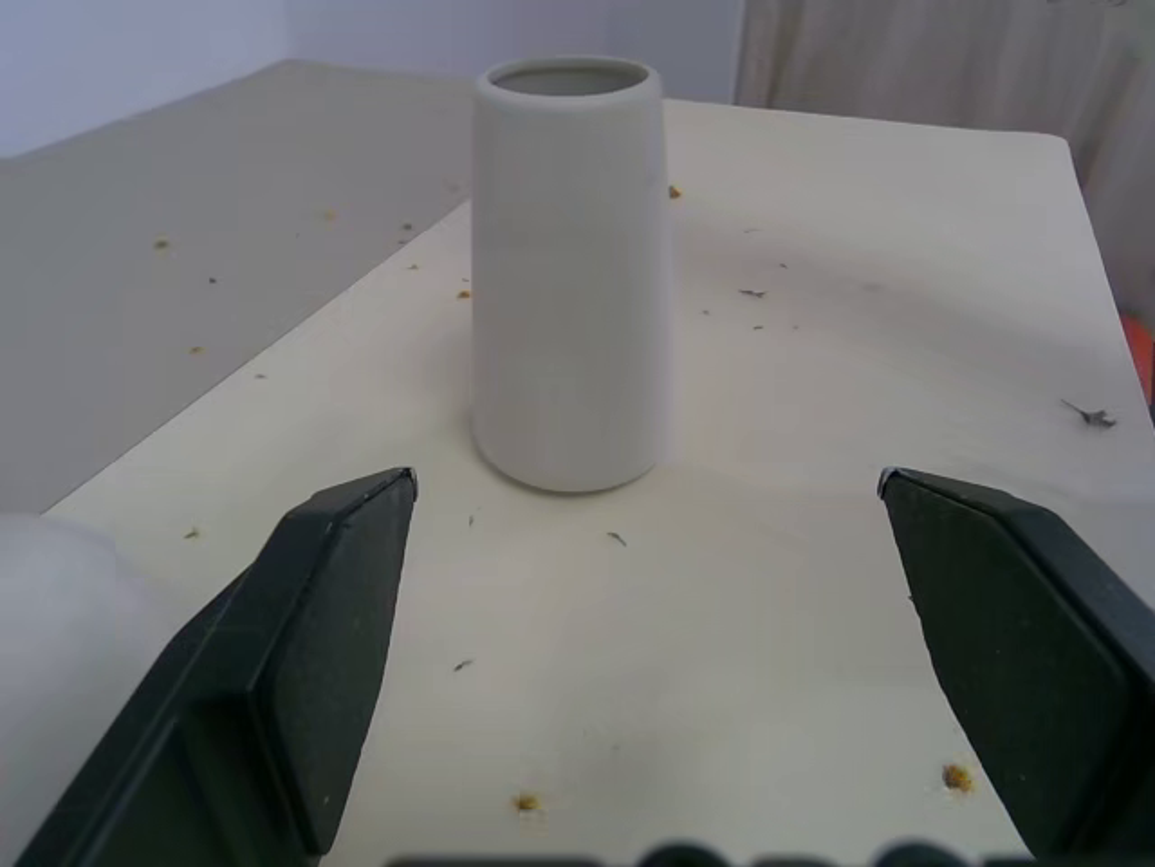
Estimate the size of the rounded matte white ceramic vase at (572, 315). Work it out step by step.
True size ≈ 14.3 cm
Endpoints: (572, 58), (572, 490)
Size in pixels = 490 − 58 = 432 px
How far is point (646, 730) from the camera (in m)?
0.197
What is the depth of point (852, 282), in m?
0.398
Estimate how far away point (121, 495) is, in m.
0.273
